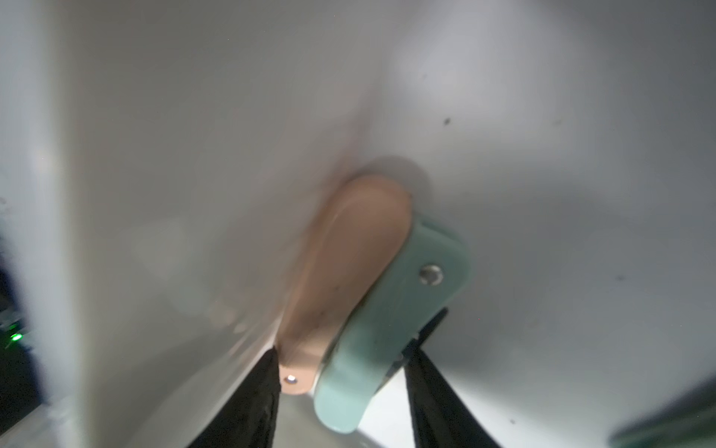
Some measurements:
- the surface at (364, 325) z-depth (cm): 7.8
- Euclidean the surface at (364, 325)–the surface at (351, 409) (cm): 3.6
- more remote of the surface at (473, 407) and the surface at (441, 394): surface at (473, 407)
- distance between the surface at (420, 396) and the surface at (414, 90) (cm): 8.3
- the surface at (420, 396) depth from viewpoint (cm): 7.8
- nearest pick (the surface at (351, 409), the surface at (414, 90)): surface at (414, 90)
- range to the surface at (278, 392) (cm): 9.2
